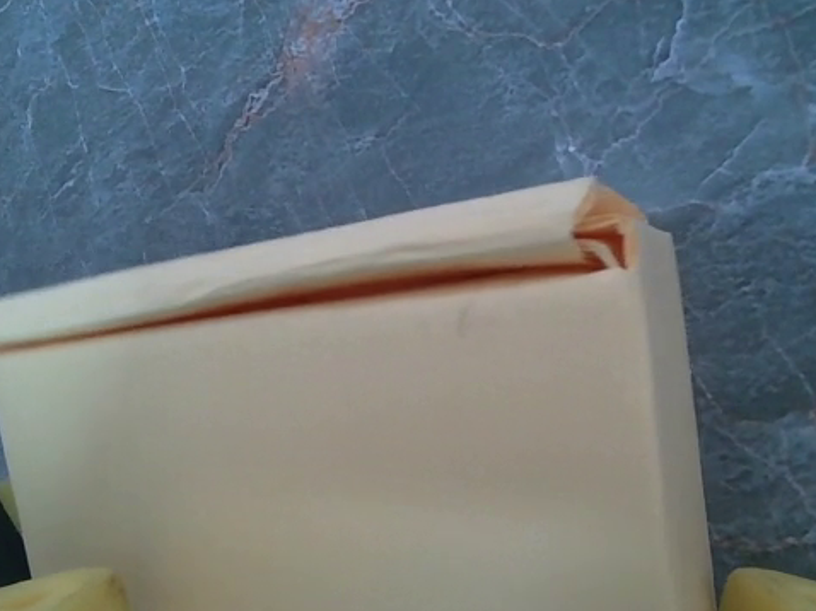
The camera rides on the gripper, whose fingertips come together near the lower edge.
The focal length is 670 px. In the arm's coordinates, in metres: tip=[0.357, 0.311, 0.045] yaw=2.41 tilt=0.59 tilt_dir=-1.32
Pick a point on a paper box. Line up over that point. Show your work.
Paper box: at (345, 458)
Spot straight below the gripper: (422, 600)
Offset right in the image ≈ -0.003 m
Offset up in the image ≈ 0.024 m
Image right, in the arm's axes = (cos(yaw), sin(yaw)) = (cos(2.41), sin(2.41)) = (-0.744, 0.668)
Image up, in the arm's axes = (-sin(yaw), cos(yaw)) = (-0.668, -0.744)
Move = offset right · image right + offset up · image up = -0.003 · (-0.744, 0.668) + 0.024 · (-0.668, -0.744) = (-0.014, -0.020) m
Target = tip + move = (0.357, 0.311) + (-0.014, -0.020) = (0.343, 0.291) m
Length of the move = √((-0.014)² + (-0.020)²) = 0.024 m
Lined up to begin with (within 0.02 m)? 0.024 ≥ 0.02, so no
